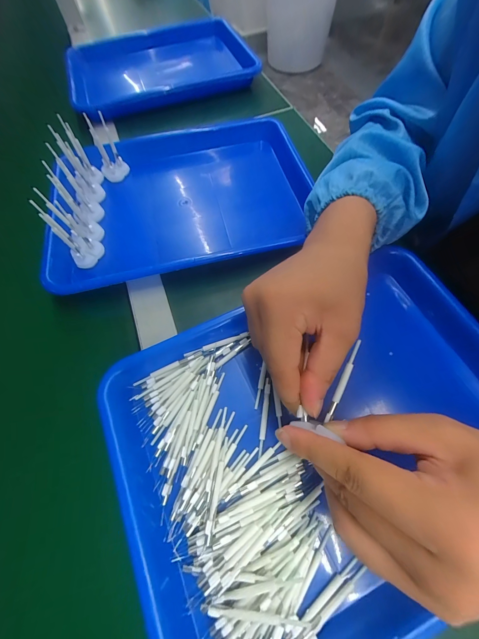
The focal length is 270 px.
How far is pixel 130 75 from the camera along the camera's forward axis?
0.55 meters

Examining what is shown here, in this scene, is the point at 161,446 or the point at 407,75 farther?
the point at 407,75

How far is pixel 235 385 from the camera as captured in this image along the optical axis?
0.25 metres

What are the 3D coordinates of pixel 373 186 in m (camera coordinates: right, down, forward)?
(0.115, -0.114, 0.227)

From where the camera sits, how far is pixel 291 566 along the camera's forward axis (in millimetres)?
182

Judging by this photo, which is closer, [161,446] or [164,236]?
[161,446]

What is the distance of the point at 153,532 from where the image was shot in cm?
20.4

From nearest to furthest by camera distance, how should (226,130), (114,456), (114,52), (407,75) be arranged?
(114,456) < (407,75) < (226,130) < (114,52)

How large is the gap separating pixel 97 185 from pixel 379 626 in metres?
0.52

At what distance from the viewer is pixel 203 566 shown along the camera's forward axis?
0.19 m

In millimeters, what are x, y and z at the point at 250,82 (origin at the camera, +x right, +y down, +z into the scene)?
(20, -430, 480)

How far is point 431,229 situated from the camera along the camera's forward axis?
0.954 ft

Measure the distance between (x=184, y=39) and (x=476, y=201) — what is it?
676mm

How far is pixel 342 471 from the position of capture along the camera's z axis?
13.9 centimetres

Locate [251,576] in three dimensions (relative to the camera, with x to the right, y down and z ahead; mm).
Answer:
(8, 176, 182)

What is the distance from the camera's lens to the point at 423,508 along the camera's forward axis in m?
0.12

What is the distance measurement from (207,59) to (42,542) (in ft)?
5.15

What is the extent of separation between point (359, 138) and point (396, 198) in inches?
2.88

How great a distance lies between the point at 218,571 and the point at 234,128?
51.4 cm

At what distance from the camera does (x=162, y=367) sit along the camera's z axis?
25.2 cm

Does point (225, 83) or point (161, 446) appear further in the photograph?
point (225, 83)

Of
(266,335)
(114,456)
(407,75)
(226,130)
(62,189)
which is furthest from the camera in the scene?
(226,130)

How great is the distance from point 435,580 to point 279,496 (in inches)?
4.31
